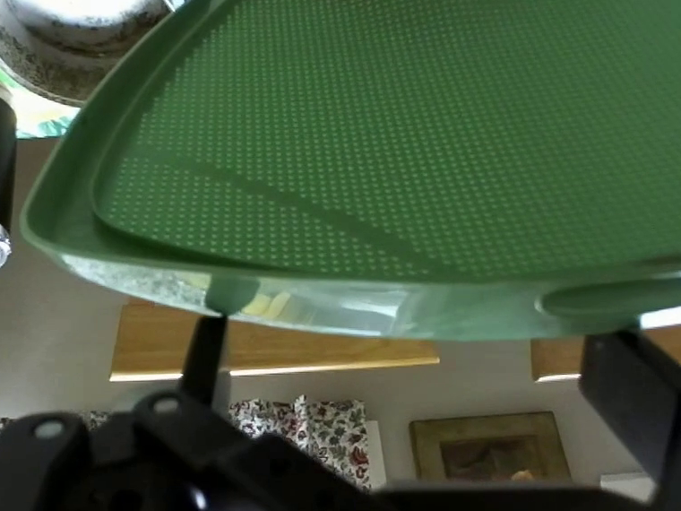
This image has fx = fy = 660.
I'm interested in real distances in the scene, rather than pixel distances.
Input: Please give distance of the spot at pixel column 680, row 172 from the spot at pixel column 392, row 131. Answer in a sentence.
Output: My estimate is 0.082 m.
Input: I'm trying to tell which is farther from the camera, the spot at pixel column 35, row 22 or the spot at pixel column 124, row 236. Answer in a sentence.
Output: The spot at pixel column 35, row 22 sits farther back.
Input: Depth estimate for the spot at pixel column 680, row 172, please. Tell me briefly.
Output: Depth: 0.189 m.
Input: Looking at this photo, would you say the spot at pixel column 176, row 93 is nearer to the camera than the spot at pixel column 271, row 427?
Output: yep
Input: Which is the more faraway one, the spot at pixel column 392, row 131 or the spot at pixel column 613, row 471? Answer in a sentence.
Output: The spot at pixel column 613, row 471 is further away.
